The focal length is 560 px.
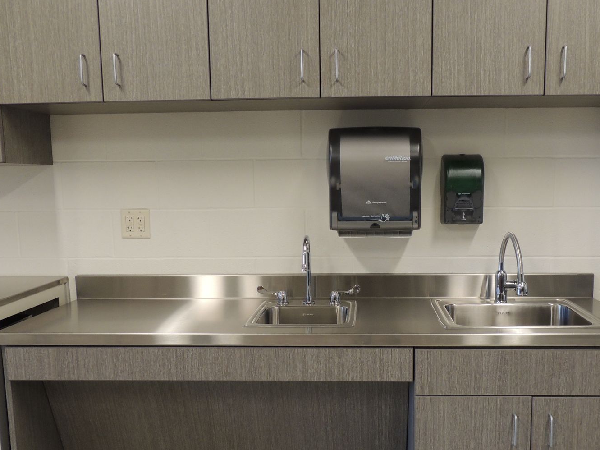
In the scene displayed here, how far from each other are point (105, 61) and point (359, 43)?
2.66 feet

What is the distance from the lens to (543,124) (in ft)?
6.69

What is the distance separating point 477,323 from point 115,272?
1408 millimetres

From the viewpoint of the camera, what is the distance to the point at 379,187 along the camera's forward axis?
1915 millimetres

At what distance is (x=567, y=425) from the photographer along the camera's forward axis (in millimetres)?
1537

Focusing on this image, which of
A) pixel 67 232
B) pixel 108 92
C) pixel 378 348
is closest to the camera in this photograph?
pixel 378 348

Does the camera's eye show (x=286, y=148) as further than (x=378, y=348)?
Yes

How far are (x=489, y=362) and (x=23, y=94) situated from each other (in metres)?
1.69

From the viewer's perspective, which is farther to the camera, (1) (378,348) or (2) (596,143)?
(2) (596,143)

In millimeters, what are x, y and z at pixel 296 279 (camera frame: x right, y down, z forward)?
(-10, 208, 2127)

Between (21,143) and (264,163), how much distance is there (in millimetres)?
840

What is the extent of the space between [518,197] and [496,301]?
41cm

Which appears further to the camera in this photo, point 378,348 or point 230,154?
point 230,154

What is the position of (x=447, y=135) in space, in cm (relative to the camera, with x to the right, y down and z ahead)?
(55, -33, 208)

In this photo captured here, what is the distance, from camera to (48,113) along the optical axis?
2211 millimetres

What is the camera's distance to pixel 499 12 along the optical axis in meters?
1.73

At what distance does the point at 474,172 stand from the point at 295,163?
2.19 ft

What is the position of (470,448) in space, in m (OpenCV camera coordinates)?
(0.51, 0.66, 1.58)

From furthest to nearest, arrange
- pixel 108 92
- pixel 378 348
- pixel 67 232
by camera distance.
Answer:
pixel 67 232 > pixel 108 92 > pixel 378 348

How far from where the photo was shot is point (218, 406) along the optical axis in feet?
6.23

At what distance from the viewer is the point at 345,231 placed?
2.04m

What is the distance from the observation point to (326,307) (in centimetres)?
203

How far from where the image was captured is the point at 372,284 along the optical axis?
2.11 m
